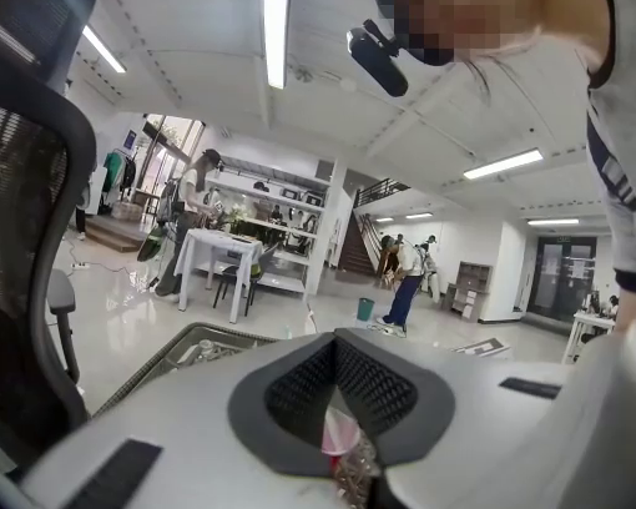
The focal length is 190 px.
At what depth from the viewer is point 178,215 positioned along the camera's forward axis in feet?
4.784

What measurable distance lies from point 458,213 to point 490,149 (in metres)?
2.325

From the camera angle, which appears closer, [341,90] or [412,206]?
[341,90]

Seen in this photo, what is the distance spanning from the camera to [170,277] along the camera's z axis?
1.445 m

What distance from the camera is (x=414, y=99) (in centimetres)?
152.7

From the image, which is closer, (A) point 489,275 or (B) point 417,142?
(B) point 417,142

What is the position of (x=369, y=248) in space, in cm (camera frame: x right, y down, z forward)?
(131.4, -13.7, 465.9)

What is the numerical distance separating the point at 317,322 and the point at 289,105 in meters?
2.870

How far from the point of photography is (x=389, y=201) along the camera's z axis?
14.218ft

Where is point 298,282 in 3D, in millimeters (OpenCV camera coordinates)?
(-284, 415, 2752)

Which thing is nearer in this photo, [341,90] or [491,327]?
[341,90]

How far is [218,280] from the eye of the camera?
7.457ft

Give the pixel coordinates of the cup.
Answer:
(339, 434)

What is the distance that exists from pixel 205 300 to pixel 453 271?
4.708 meters

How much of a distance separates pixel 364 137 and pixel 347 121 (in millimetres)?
430

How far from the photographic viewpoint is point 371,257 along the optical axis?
15.305 feet

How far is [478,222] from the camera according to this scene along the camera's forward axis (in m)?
3.287

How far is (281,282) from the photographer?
2581mm
